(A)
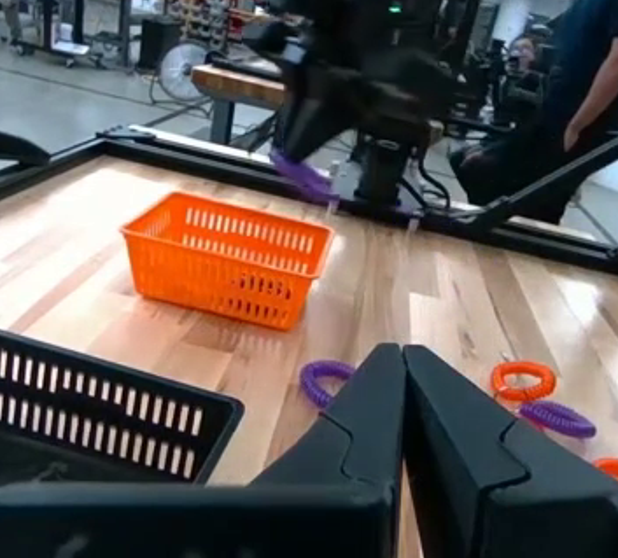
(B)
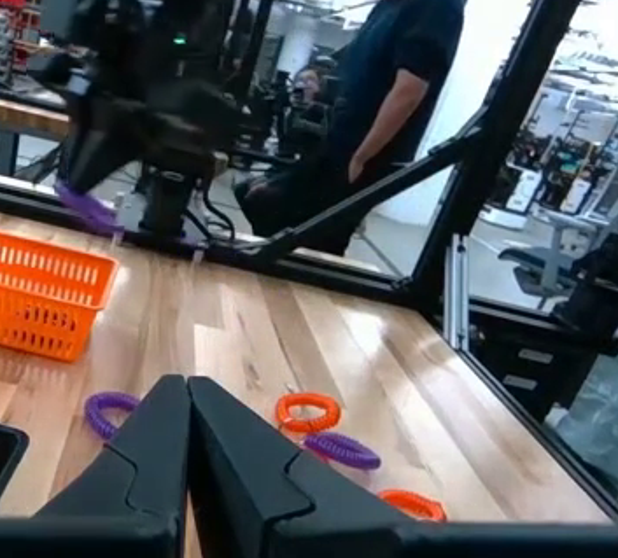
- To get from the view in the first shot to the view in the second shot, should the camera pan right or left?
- right
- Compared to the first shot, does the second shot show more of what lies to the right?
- yes
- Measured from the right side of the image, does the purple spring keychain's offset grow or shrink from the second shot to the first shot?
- shrink
